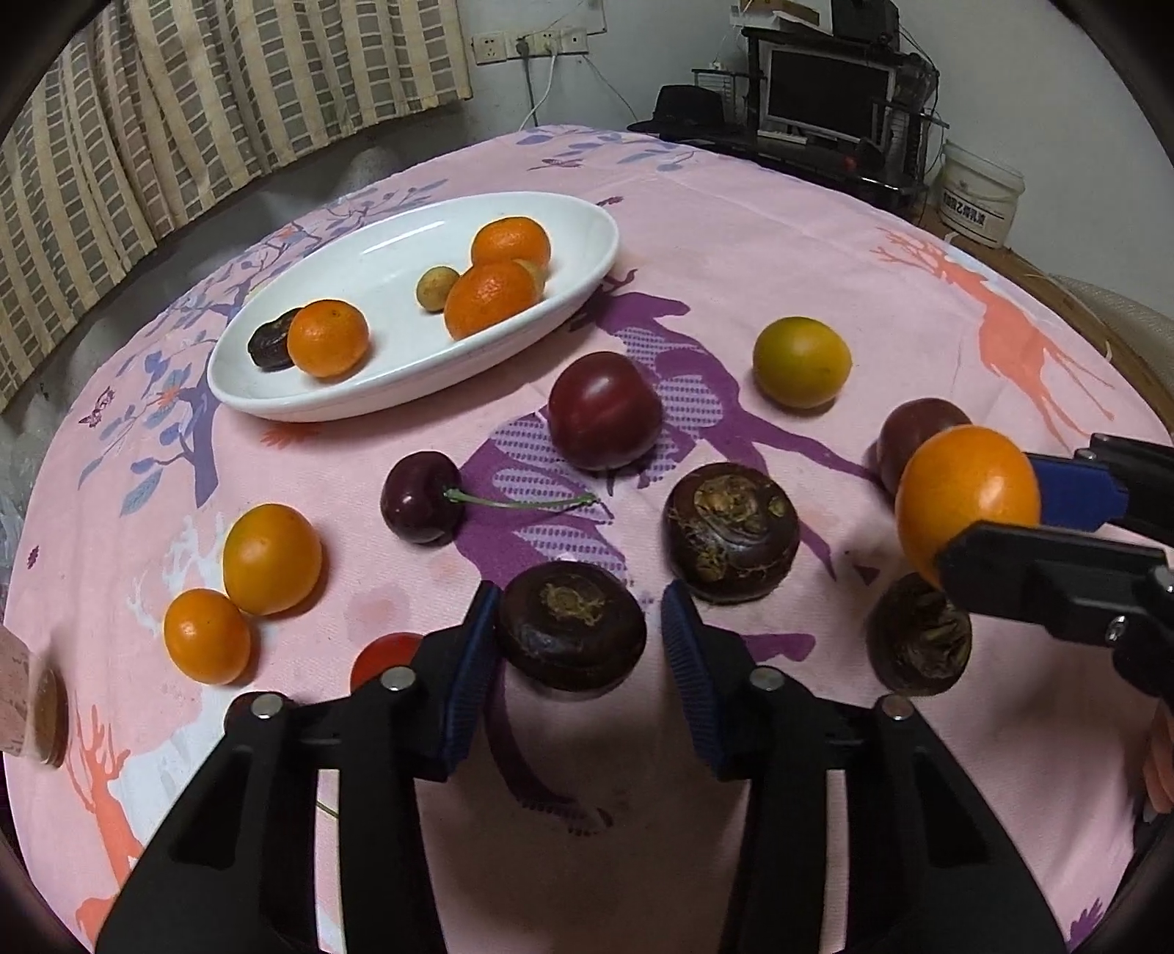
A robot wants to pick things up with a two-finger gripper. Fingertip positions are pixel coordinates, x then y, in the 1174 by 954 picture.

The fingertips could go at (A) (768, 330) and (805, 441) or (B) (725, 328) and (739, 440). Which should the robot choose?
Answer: A

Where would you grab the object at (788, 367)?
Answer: [[710, 377], [874, 373]]

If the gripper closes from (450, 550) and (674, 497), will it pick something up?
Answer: No

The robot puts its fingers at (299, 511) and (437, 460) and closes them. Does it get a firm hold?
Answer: No

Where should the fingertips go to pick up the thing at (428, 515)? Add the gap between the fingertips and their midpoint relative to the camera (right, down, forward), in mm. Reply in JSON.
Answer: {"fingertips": [[369, 526], [536, 476]], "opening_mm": 61, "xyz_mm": [-44, 6, 147]}

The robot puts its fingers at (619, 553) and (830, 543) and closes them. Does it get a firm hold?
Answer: Yes

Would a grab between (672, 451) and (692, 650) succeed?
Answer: No

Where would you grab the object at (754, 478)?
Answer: [[630, 506], [827, 569]]

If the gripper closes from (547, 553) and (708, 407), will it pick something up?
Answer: No

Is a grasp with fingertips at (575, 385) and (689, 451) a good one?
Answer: Yes

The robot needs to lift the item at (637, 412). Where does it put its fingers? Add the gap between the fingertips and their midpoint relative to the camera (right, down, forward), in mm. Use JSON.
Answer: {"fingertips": [[521, 443], [692, 424]], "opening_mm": 60, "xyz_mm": [9, -17, 154]}

